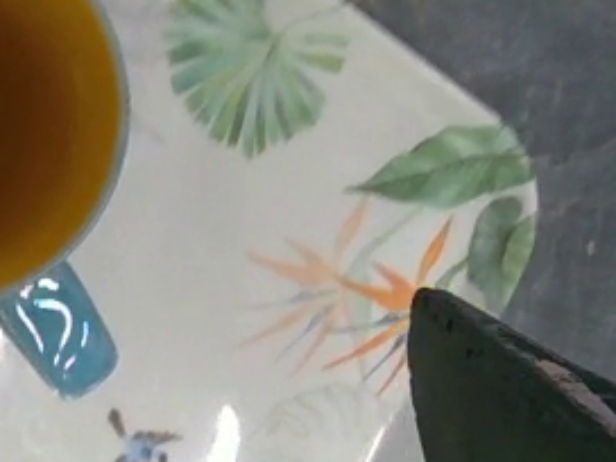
Relative to the spot at (53, 209), the spot at (166, 236) is further back by 12.0 cm.
Along the camera's viewing axis, the spot at (139, 329) is 34.2 cm out.
Measured point to point, the spot at (166, 236) and the spot at (53, 209) are 12.0 cm apart.
The spot at (426, 431) and the spot at (139, 329) are 21.0 cm apart.
Of the spot at (177, 229) and the spot at (16, 114), the more remote from the camera is the spot at (177, 229).
